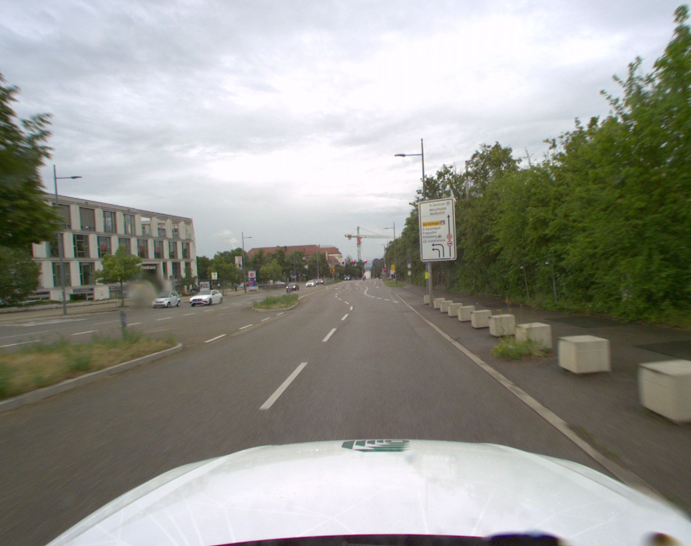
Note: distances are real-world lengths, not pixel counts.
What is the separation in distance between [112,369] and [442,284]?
38.8 m

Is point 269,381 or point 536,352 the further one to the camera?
point 536,352

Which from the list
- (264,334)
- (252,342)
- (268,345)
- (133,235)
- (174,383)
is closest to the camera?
(174,383)

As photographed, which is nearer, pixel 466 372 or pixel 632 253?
pixel 466 372

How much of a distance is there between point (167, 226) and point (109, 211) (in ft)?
45.3

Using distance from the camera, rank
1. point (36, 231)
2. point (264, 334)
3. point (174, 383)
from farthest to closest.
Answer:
1. point (264, 334)
2. point (36, 231)
3. point (174, 383)

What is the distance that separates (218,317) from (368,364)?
13.6 metres

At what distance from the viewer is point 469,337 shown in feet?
32.9

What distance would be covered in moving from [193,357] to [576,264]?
12.0 m

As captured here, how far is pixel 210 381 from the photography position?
6.64 m

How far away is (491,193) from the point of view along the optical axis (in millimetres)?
21842

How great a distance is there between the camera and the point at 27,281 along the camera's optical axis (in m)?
38.0

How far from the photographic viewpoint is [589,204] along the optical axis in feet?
38.8

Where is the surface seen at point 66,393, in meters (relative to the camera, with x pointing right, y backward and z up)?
(-4.01, -6.24, -1.73)

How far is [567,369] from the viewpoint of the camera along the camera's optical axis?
232 inches

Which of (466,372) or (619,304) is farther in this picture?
(619,304)

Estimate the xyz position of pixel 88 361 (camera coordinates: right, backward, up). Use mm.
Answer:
(-4365, -7343, -1498)

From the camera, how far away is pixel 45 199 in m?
8.27

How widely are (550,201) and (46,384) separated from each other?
1557cm

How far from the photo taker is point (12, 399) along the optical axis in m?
5.60

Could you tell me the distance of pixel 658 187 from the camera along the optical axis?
414 inches

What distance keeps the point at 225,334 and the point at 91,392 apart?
6.65 meters

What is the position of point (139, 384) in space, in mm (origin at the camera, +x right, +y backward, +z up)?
(-3187, -6648, -1731)
